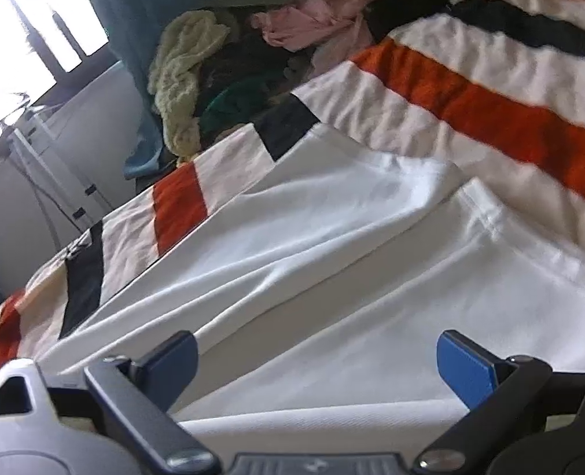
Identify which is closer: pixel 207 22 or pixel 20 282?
pixel 207 22

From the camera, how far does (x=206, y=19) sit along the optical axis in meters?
1.376

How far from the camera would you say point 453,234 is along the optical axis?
1.103 feet

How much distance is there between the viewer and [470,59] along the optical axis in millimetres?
542

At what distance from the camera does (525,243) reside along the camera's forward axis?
0.297 m

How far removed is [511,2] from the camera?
56.9cm

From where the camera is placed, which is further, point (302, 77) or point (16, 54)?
point (16, 54)

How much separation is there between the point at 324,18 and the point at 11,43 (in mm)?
1408

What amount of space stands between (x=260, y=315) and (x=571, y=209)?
0.282 m

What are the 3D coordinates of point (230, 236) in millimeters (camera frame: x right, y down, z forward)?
(-74, -2, 515)

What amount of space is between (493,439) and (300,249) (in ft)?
1.245

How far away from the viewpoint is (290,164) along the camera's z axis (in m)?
0.531

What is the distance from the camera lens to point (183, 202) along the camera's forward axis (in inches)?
25.31

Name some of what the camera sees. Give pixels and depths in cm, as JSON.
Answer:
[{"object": "striped bedspread", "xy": [572, 107], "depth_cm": 37.5}]

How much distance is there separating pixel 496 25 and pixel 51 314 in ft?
2.807

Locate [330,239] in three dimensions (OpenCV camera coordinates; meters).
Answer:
(0.037, 0.002, 0.421)

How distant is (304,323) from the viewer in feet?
1.160

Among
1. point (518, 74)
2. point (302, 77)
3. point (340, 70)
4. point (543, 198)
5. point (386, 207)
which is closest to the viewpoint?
point (543, 198)
